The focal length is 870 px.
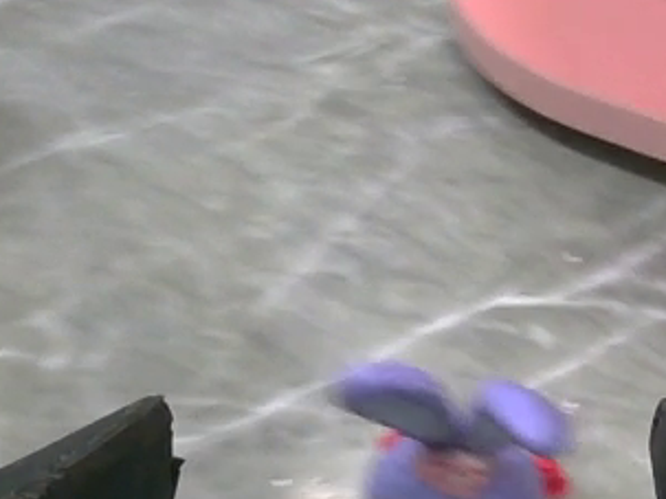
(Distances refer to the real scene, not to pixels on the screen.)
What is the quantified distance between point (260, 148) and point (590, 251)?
0.118 m

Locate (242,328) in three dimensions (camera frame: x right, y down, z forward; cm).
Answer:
(-2.6, 2.3, 25.4)

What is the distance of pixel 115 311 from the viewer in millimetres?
267

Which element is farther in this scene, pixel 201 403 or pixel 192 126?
pixel 192 126

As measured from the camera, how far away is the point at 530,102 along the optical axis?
0.272 m

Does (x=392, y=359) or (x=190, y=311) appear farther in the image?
(x=190, y=311)

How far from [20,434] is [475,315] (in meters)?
0.129

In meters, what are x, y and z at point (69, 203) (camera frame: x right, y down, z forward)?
(-0.086, -0.015, 0.299)

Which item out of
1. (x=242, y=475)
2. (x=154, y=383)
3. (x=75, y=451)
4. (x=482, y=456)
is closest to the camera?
(x=75, y=451)

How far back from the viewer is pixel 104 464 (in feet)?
0.402

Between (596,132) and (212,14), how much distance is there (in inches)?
6.65

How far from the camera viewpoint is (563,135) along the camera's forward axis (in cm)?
28.3

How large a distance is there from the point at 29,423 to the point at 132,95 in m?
0.134

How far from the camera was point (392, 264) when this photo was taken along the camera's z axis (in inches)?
10.24

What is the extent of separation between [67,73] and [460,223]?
0.558 feet

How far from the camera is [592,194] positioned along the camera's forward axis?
0.265 m

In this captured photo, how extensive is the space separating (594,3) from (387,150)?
0.271ft

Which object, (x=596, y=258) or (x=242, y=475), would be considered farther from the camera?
(x=596, y=258)

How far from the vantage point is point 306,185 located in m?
0.287

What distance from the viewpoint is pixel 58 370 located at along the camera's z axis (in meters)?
0.256

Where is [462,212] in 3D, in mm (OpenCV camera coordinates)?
(41, -12, 269)

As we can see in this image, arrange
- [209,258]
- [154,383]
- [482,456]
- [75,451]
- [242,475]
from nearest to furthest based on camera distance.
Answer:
[75,451]
[482,456]
[242,475]
[154,383]
[209,258]

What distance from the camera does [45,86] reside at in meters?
0.342
